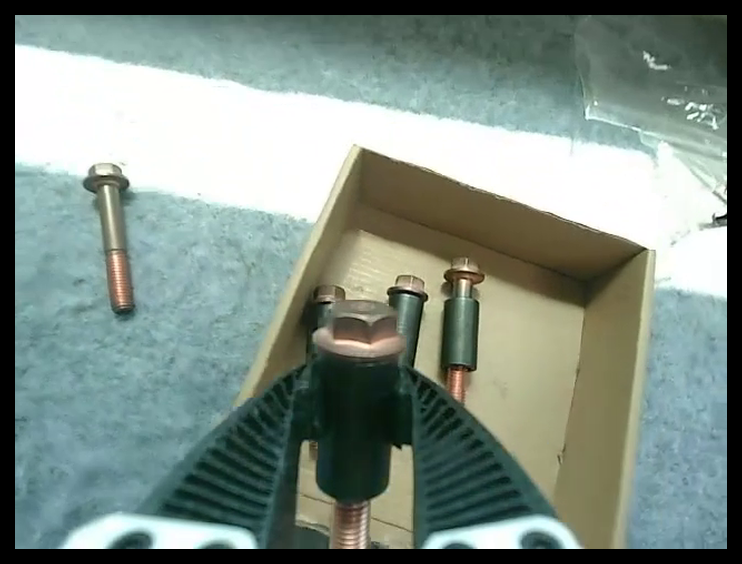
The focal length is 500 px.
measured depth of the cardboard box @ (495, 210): 243 millimeters.
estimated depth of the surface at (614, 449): 205 millimeters.
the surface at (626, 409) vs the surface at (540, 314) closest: The surface at (626, 409).
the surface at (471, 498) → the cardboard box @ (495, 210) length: 180 millimeters.
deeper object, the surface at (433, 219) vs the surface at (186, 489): The surface at (433, 219).
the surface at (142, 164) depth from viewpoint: 265 millimeters.
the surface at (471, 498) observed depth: 82 millimeters.
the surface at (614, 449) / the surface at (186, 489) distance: 180 millimeters.
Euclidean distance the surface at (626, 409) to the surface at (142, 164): 260 millimeters.
